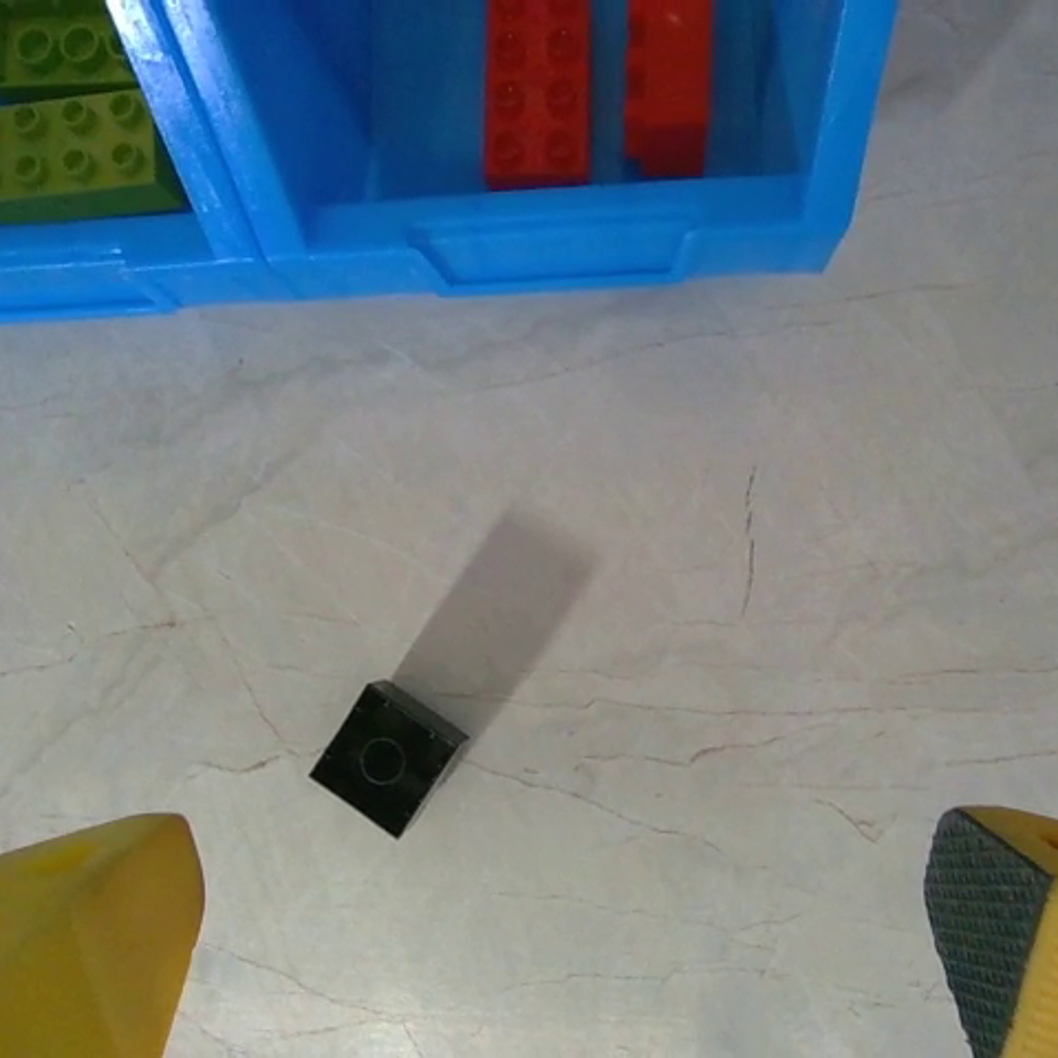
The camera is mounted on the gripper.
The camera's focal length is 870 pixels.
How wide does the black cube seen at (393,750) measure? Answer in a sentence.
It measures about 31 millimeters.
